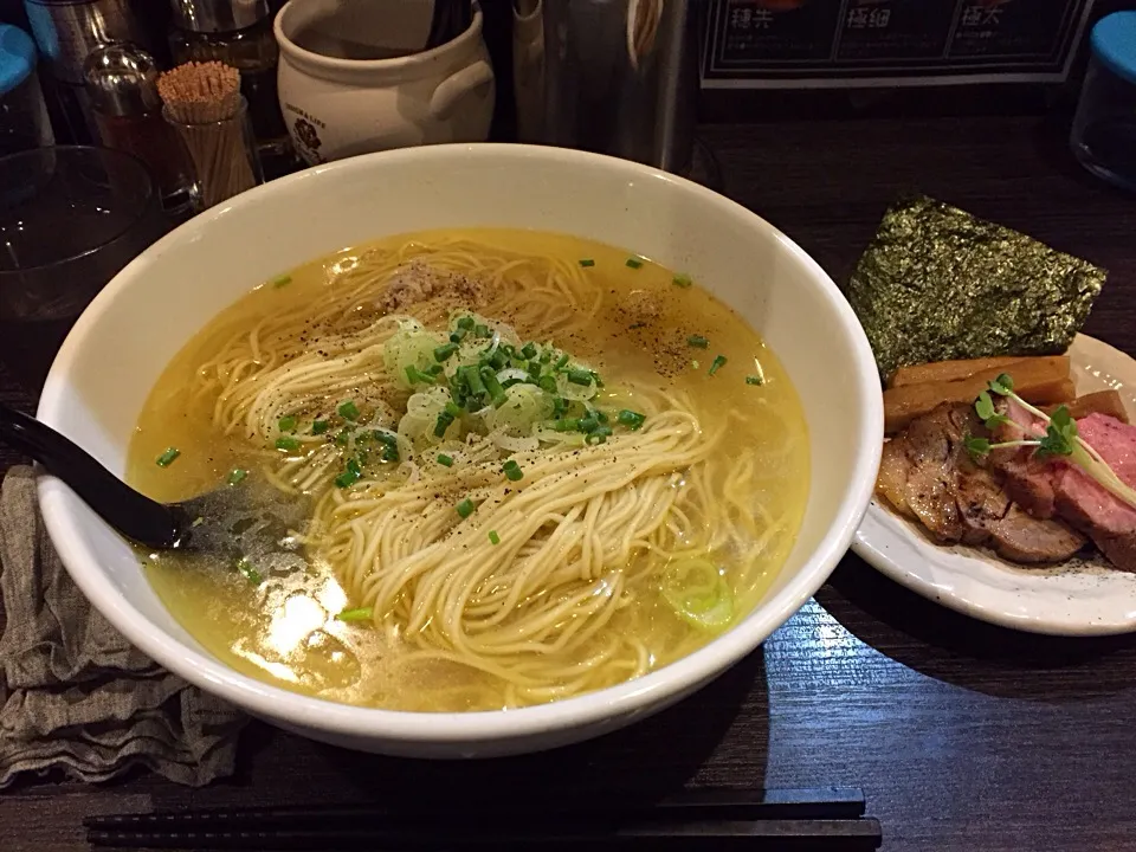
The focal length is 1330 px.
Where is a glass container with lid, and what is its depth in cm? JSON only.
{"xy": [137, 118], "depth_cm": 52.3}
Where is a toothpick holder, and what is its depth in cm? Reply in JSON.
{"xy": [221, 155], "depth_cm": 50.3}
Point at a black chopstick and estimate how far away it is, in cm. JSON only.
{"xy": [544, 811], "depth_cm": 36.1}
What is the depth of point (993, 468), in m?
0.463
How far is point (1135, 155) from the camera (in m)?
0.608
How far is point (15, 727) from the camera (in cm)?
38.0
